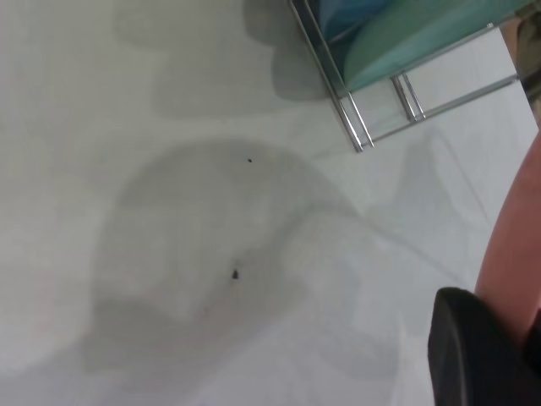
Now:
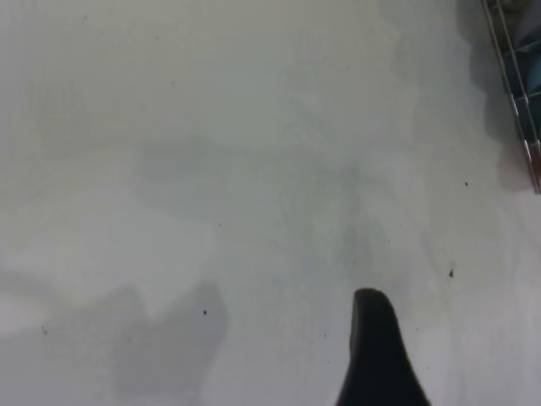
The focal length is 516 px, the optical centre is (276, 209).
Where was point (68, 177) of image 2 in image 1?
out of view
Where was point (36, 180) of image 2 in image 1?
out of view
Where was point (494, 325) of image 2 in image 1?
[309, 319]
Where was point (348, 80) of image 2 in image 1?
[25, 55]
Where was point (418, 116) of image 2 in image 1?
[162, 87]
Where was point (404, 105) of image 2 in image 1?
[135, 76]
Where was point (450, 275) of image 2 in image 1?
[236, 276]
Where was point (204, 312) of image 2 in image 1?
out of view
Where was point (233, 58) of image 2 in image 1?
out of view
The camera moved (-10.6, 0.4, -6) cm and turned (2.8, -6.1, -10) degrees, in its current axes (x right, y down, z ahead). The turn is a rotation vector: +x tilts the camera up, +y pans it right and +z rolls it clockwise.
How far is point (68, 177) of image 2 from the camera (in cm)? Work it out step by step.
Same point in image 1: out of view, so can't triangulate
Depth by eye: about 17.9 cm
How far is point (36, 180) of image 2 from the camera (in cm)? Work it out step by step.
Same point in image 1: out of view, so can't triangulate
Depth by eye: about 17.2 cm
